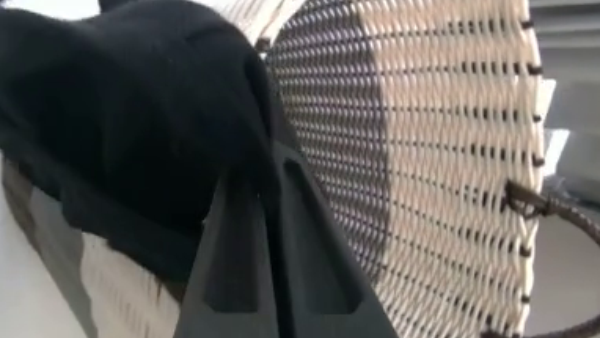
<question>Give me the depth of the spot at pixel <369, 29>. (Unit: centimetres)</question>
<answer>46.1 centimeters</answer>
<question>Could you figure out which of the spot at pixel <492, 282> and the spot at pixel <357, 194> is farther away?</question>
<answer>the spot at pixel <357, 194></answer>
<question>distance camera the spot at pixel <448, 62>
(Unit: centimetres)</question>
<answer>42.9 centimeters</answer>
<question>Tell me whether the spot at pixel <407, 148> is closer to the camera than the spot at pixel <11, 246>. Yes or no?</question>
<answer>yes</answer>
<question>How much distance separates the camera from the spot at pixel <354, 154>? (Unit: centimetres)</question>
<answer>55.1 centimeters</answer>
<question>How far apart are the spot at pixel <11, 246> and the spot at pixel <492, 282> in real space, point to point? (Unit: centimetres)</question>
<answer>55.0 centimeters</answer>
